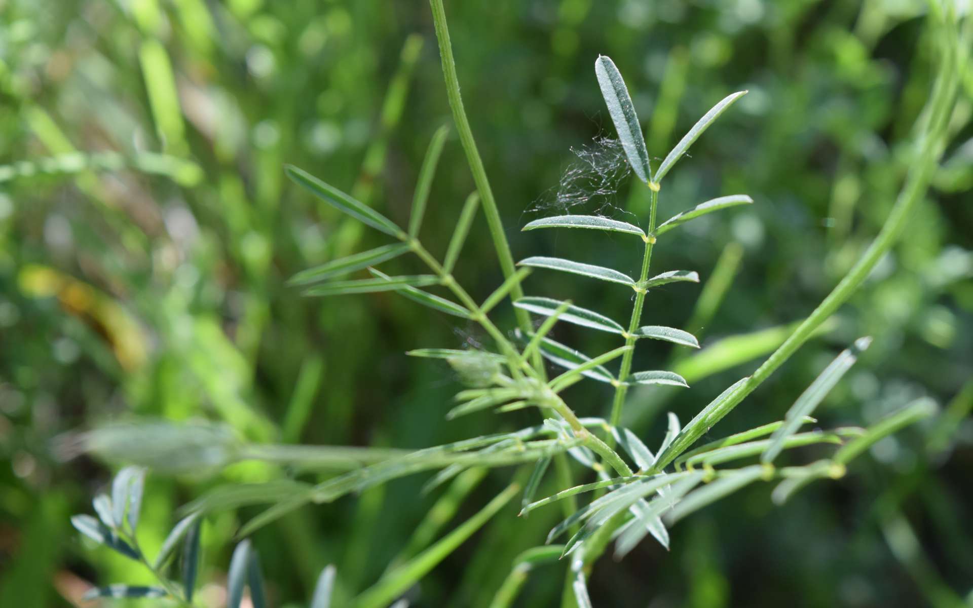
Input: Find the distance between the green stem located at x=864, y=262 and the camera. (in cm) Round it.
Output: About 16 cm.
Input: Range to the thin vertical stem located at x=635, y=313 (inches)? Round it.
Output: About 6 in.
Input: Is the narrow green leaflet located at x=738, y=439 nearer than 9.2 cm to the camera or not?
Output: No.
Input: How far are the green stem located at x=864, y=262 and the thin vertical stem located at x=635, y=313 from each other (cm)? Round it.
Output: About 3 cm.
